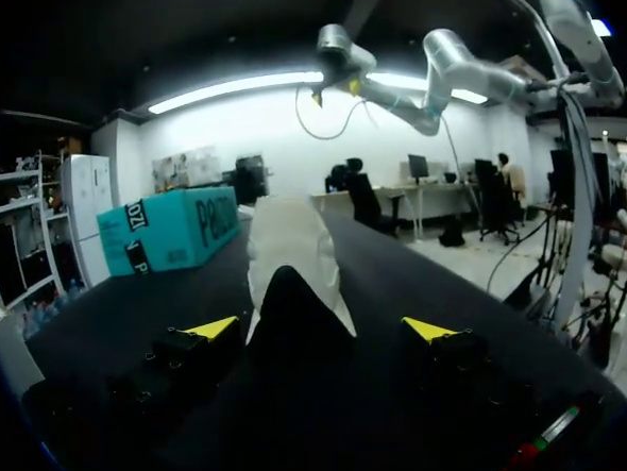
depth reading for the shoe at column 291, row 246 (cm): 14
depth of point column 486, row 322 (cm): 15
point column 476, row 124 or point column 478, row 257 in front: point column 478, row 257
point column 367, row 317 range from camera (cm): 20
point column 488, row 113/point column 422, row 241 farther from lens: point column 488, row 113
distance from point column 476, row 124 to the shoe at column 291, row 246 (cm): 528
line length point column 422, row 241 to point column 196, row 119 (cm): 391
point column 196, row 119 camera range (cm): 292
